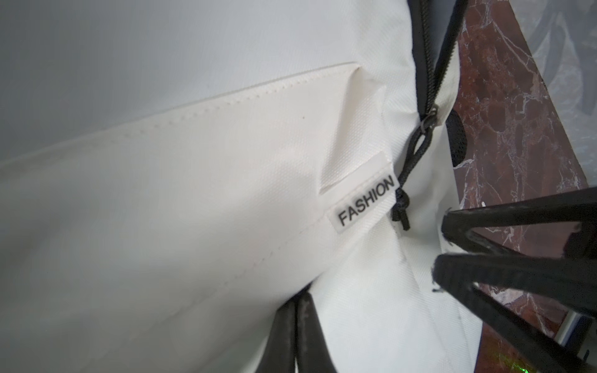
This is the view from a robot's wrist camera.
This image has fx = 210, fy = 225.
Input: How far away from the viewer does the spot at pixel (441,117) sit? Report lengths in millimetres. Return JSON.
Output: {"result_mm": 137}
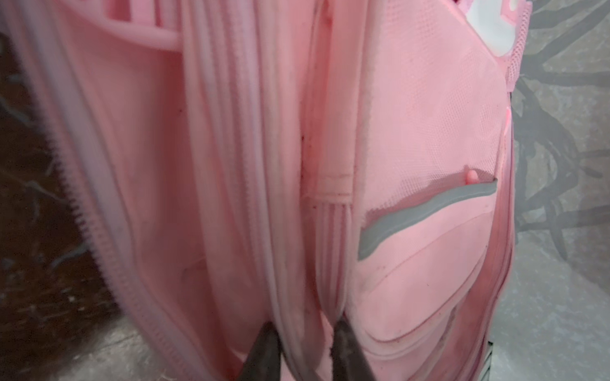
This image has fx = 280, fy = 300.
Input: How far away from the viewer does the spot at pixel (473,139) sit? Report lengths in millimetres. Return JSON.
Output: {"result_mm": 164}
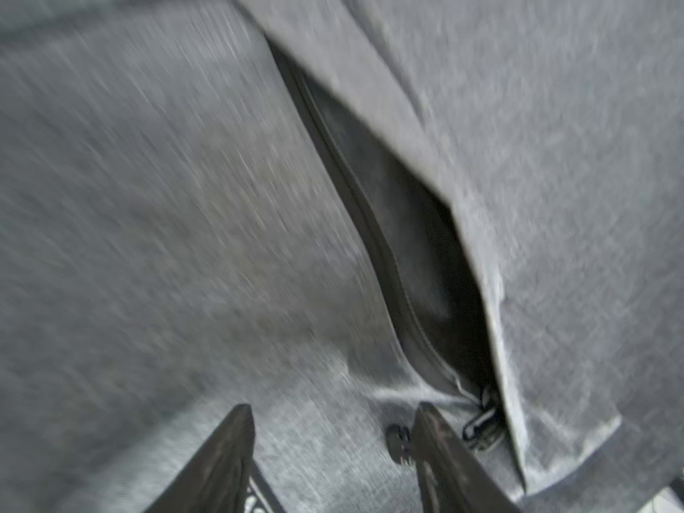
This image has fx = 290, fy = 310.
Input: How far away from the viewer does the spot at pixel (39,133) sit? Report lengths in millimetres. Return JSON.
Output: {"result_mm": 89}
